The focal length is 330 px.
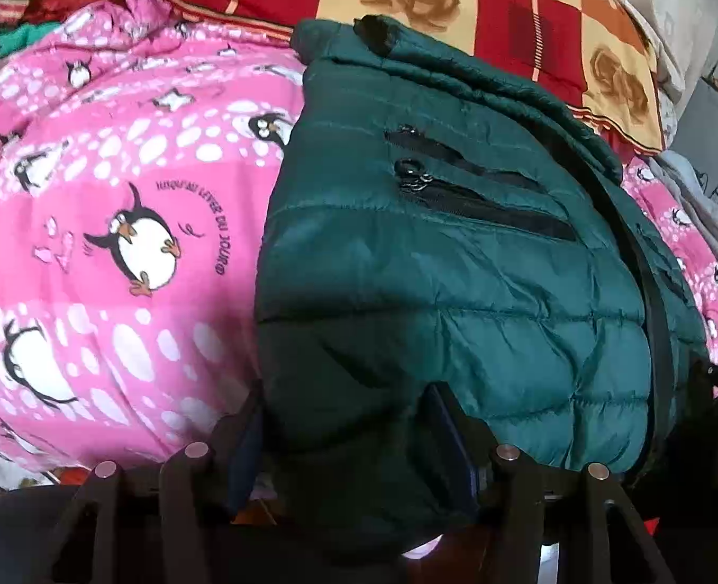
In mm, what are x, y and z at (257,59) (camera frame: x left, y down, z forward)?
(119, -282, 305)

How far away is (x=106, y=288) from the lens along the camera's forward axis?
0.109 meters

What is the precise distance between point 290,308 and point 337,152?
78mm

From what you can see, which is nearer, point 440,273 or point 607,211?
point 440,273

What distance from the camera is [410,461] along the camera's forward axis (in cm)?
9.5

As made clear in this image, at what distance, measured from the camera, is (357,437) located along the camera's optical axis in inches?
3.83

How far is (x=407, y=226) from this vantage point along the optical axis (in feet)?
0.400

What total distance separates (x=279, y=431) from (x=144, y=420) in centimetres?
7.7

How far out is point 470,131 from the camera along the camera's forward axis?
19.8 cm

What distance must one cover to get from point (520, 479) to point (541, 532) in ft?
0.056

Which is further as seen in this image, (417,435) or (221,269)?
(221,269)

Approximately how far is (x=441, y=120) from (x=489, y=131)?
0.050 metres

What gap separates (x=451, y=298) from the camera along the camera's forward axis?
0.378 ft

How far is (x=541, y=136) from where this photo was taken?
0.866 ft

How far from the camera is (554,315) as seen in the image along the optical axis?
0.407ft

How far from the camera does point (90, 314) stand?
106 millimetres

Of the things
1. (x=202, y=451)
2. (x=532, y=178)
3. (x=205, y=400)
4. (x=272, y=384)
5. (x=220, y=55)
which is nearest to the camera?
(x=202, y=451)

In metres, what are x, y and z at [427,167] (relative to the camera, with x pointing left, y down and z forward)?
(-0.033, -0.060, 0.147)

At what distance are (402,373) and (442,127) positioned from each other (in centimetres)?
15.8

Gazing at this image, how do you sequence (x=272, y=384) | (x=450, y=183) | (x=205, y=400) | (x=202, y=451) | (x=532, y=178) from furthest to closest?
(x=532, y=178), (x=450, y=183), (x=205, y=400), (x=272, y=384), (x=202, y=451)

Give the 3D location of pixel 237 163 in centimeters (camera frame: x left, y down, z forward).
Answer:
(5.9, -6.3, 14.3)

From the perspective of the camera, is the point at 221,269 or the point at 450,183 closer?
the point at 221,269

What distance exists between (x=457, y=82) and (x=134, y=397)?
33.1 cm
